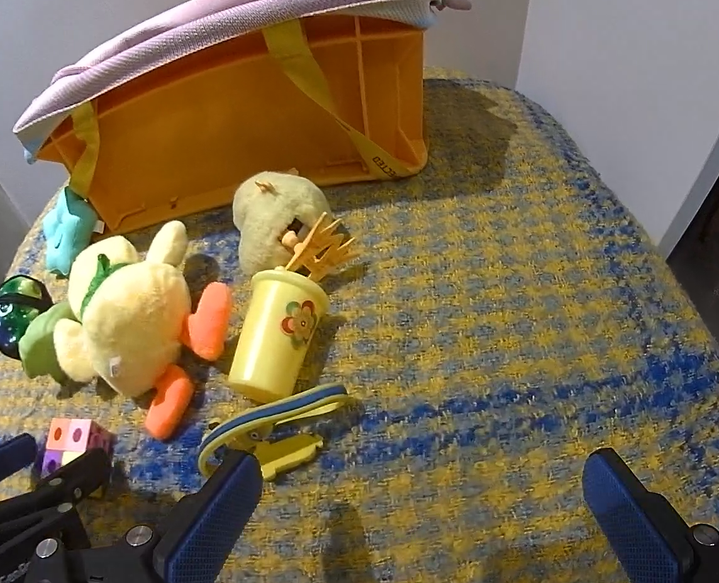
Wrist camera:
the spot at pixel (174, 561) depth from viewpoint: 58 mm.
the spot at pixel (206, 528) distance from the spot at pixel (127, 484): 128 mm.
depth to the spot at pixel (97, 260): 190 mm.
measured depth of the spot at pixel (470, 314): 196 mm.
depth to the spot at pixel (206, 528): 72 mm.
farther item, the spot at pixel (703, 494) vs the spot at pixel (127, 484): The spot at pixel (127, 484).
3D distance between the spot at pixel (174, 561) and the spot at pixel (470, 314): 174 mm.
